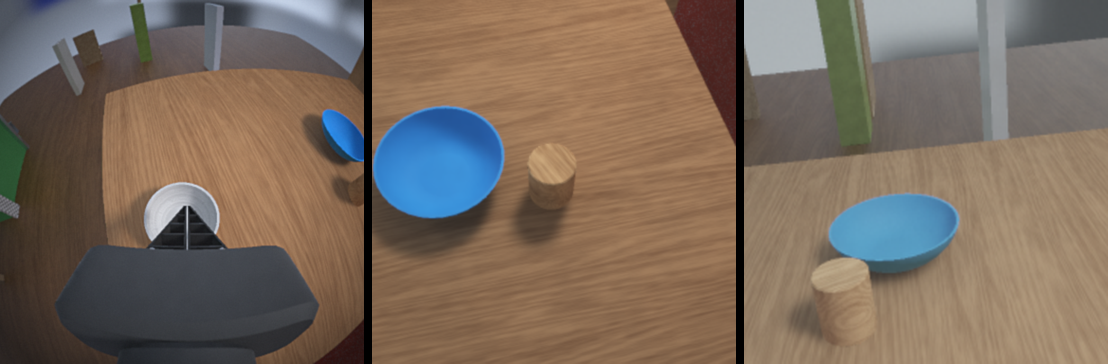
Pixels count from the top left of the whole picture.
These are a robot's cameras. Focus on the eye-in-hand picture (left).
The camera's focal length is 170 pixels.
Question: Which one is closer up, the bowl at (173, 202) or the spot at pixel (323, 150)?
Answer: bowl at (173, 202)

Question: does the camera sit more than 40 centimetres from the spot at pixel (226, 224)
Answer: no

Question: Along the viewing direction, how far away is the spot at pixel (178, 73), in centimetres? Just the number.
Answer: 172.2

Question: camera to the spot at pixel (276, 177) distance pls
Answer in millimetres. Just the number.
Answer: 260

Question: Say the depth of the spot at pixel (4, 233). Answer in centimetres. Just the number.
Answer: 96.6

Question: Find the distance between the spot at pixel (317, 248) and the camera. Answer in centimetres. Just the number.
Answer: 19.9

